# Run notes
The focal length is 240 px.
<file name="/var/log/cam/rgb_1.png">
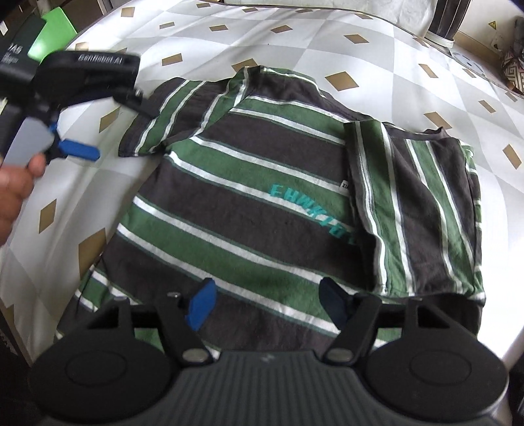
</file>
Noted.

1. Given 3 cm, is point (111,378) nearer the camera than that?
No.
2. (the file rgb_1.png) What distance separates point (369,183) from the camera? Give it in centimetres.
Approx. 20.5 cm.
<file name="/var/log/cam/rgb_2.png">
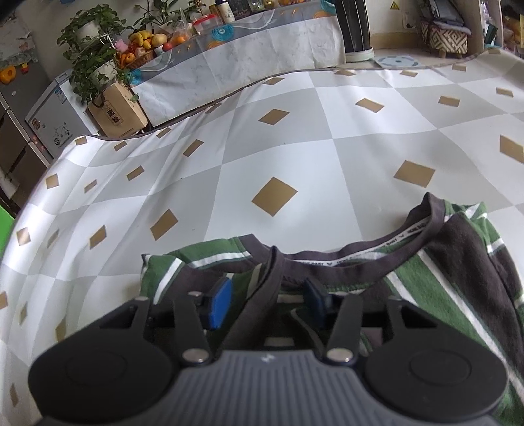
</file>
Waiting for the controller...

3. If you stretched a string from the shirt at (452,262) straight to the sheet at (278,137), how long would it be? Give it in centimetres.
Approx. 29.1 cm.
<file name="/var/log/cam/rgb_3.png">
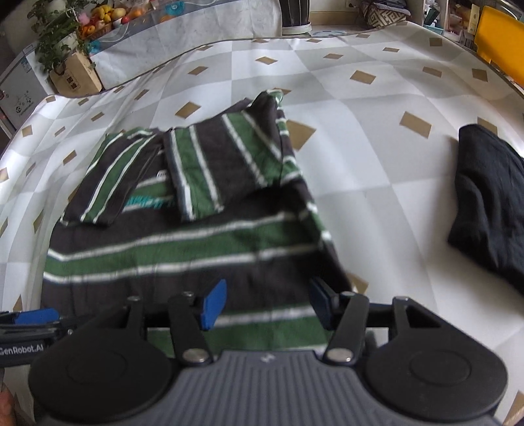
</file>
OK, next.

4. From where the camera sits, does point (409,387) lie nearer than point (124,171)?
Yes.
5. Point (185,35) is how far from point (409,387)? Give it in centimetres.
Approx. 165.0 cm.
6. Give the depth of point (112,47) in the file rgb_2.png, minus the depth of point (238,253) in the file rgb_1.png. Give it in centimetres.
76.9 cm.
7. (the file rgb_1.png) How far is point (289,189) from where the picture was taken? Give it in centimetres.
Approx. 21.1 cm.
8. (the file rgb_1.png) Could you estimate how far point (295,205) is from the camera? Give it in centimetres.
Approx. 20.5 cm.
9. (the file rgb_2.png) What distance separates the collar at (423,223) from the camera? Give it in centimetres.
Approx. 16.4 cm.
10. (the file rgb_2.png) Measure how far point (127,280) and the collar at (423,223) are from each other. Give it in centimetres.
Approx. 31.0 cm.
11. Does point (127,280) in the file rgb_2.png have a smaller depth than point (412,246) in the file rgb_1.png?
No.
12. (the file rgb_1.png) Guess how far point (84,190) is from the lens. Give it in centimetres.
Approx. 24.6 cm.
